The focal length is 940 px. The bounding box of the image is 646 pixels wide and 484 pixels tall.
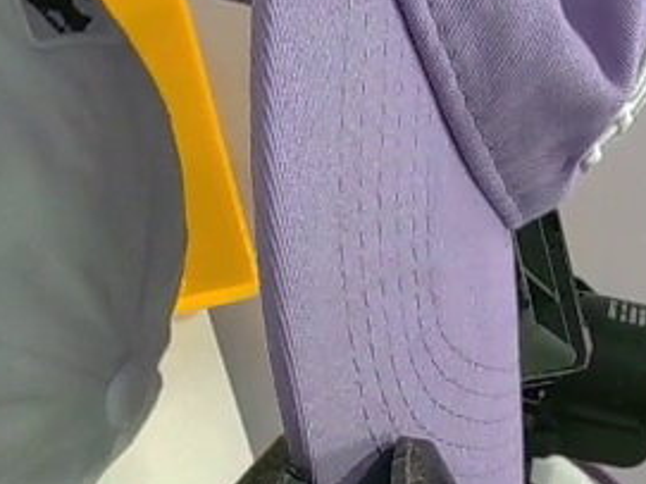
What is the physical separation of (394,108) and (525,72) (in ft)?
0.102

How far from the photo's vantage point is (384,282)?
15.0cm

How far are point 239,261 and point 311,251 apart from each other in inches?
24.04

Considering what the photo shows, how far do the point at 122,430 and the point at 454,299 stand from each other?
0.099m

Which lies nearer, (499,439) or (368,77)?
(368,77)

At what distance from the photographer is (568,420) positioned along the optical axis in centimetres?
40.6

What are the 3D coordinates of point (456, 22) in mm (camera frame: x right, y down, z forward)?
(22, -36, 158)

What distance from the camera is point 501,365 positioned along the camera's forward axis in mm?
180

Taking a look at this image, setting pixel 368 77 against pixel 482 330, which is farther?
pixel 482 330

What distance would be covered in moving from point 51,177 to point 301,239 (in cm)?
8.0

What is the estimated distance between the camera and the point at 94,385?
212 millimetres

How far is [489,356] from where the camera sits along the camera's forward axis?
176 millimetres

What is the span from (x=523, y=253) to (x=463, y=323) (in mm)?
155

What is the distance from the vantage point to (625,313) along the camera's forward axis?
400 mm

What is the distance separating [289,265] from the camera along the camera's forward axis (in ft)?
0.437

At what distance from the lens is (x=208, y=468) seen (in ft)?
2.376

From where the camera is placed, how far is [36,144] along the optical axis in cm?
19.3

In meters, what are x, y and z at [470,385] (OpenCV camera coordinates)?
(0.027, 0.026, 0.169)

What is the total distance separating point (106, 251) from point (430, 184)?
3.23 inches

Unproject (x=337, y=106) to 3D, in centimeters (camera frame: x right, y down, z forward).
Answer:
(0.2, -2.0, 14.1)
